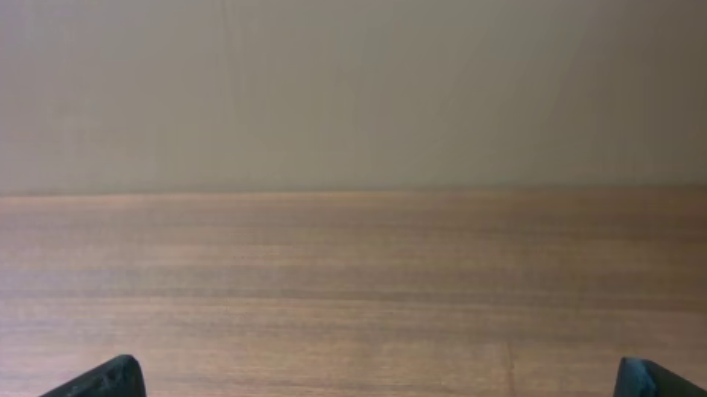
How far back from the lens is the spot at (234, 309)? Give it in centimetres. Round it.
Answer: 43 cm
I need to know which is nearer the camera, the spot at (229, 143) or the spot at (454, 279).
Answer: the spot at (454, 279)
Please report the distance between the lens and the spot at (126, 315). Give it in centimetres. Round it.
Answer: 44 cm
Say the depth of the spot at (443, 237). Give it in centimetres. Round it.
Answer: 52 cm
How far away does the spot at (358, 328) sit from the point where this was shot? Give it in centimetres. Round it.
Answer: 40 cm
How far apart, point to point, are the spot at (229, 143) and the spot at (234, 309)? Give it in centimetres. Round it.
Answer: 27 cm
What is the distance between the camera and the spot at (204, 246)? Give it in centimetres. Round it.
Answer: 54 cm
